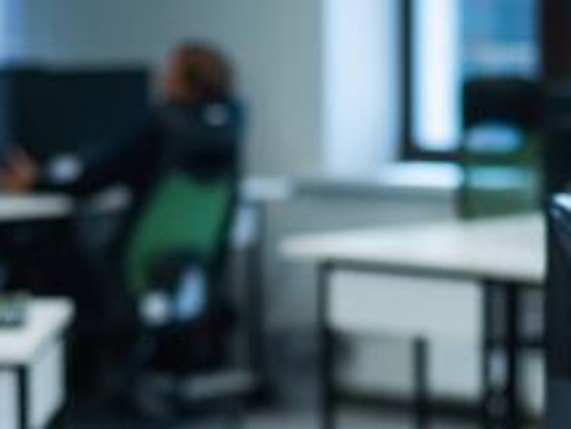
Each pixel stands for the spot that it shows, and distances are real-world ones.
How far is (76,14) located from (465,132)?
2704 millimetres

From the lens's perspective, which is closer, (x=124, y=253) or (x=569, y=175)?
(x=569, y=175)

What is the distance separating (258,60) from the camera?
305 inches

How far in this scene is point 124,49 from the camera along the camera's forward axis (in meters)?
8.15

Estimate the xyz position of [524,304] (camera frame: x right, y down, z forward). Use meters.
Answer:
(0.65, 0.25, 5.65)

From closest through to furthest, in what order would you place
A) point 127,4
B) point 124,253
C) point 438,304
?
1. point 438,304
2. point 124,253
3. point 127,4

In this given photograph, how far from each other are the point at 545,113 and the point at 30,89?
260 cm

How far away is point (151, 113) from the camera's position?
7057 millimetres

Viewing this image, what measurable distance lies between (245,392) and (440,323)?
7.54 ft

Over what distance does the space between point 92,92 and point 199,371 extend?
105 centimetres

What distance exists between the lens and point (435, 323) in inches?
202

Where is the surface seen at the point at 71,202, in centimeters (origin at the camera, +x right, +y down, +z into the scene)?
(-72, -4, 697)

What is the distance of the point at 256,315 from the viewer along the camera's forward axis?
7.33 m

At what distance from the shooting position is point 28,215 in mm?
6871

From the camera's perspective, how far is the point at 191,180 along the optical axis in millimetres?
6500

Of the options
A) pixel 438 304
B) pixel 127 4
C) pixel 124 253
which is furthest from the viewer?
pixel 127 4

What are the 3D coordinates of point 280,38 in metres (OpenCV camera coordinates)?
(-0.02, -0.65, 7.67)

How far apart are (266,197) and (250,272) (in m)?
0.28

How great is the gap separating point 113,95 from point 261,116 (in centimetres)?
68

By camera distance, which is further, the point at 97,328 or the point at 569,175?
the point at 97,328

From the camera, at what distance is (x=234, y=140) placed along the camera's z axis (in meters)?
6.56

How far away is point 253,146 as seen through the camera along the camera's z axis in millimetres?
7801
